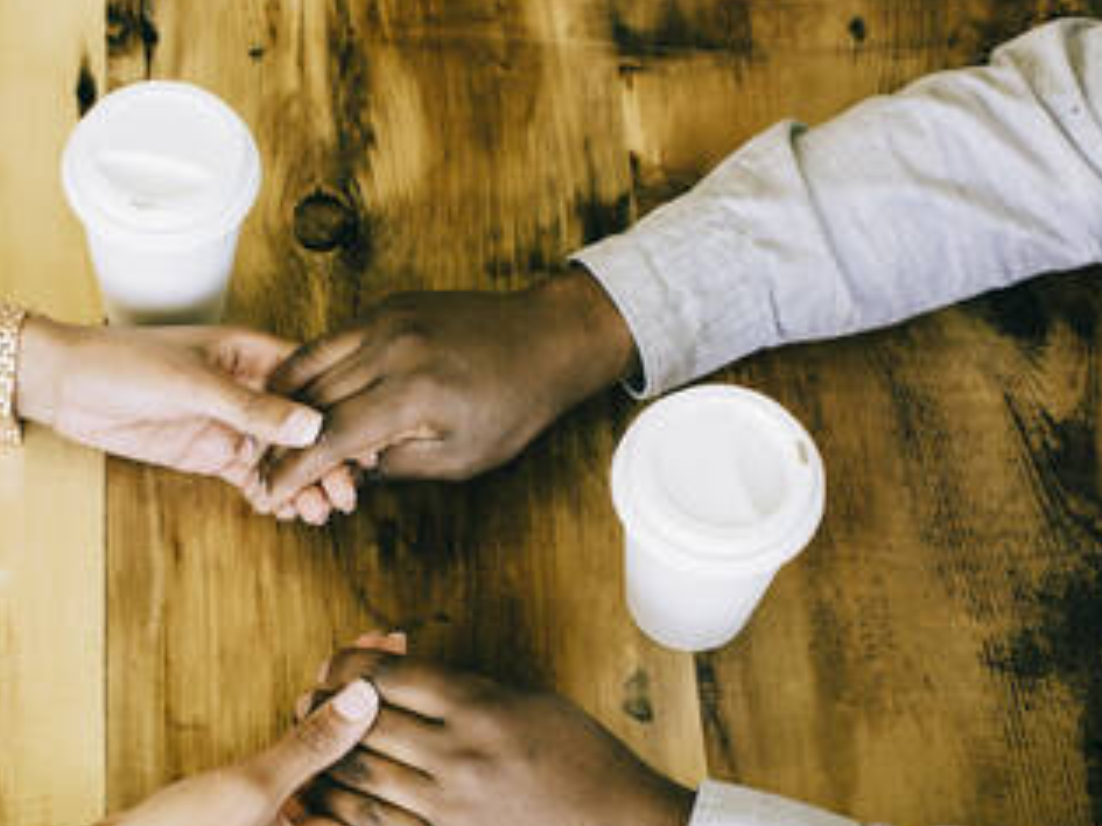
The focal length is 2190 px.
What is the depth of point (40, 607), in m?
1.026
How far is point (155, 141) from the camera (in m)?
0.946
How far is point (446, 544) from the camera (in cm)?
104.0
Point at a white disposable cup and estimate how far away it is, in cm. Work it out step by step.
Position in the image: (711, 509)
Opposite edges: (676, 645), (743, 390)
Span in pixels = √((743 − 676)² + (645 − 390)²) = 264 px
Physical span ≈ 10.8 cm
Distance from the camera = focal length × physical span / span in pixels = 2190 × 10.8 / 264 = 89.6 cm
